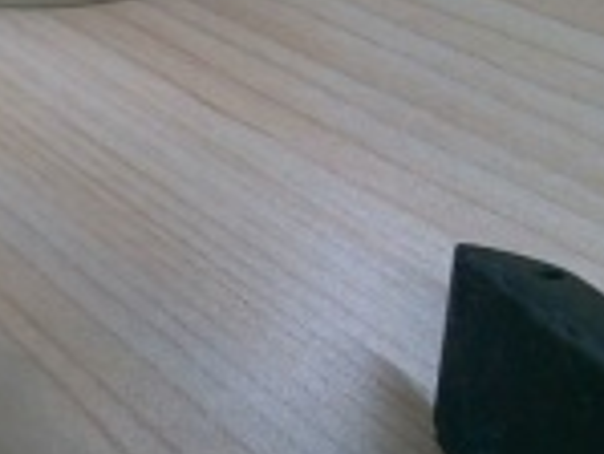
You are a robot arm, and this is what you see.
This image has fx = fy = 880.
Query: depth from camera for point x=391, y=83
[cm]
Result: 13.9 centimeters.
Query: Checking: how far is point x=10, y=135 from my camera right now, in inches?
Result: 4.8 inches.
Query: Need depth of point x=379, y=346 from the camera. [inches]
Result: 4.6 inches.
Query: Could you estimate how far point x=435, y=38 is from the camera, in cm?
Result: 14.6 centimeters.
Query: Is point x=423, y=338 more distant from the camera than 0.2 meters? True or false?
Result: False.
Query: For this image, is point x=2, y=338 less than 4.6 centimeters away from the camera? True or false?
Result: False.
